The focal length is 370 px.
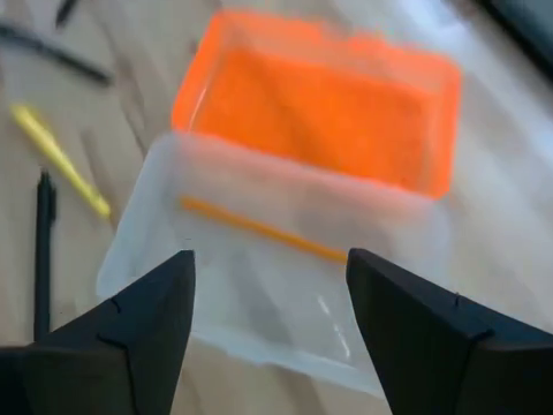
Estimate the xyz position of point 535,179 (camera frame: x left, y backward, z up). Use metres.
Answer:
(-0.214, -0.327, 0.023)

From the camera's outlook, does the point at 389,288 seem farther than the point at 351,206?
No

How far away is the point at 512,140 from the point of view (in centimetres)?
33.9

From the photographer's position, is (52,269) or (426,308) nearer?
(426,308)

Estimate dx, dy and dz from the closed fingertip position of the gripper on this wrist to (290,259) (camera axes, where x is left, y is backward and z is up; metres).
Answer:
(-0.009, -0.173, -0.021)

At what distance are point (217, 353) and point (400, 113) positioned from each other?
24.8 centimetres

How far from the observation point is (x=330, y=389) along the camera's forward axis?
0.26 m

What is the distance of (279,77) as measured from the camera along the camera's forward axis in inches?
13.38

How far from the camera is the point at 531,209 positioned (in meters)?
0.32

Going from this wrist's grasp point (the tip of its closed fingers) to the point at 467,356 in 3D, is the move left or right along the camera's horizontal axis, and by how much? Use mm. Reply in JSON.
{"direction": "right", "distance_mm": 30}

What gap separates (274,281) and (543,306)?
0.20 meters

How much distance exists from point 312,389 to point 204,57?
0.27 metres

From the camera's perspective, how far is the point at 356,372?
0.26 m

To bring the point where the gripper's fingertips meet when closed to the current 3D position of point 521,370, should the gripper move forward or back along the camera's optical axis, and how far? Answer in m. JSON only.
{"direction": "back", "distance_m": 0.054}

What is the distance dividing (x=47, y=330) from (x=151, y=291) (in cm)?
23.0

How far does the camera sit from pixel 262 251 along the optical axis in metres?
0.28

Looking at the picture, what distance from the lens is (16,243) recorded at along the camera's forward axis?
10.55 inches

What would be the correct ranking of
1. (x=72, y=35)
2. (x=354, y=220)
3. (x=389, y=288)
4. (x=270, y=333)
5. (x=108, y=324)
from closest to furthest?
(x=108, y=324) → (x=389, y=288) → (x=270, y=333) → (x=354, y=220) → (x=72, y=35)

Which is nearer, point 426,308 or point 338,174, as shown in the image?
point 426,308

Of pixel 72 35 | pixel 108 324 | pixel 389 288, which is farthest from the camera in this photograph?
pixel 72 35

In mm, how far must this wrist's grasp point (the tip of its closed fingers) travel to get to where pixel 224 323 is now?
171

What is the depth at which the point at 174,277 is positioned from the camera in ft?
0.28

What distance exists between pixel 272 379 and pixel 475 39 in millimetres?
360

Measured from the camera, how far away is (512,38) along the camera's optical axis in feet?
1.24

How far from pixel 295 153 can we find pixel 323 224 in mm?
64

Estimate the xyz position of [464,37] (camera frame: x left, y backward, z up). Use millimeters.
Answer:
(-181, -376, 164)

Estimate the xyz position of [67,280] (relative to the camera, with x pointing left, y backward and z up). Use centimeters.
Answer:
(15.4, -26.3, -5.4)
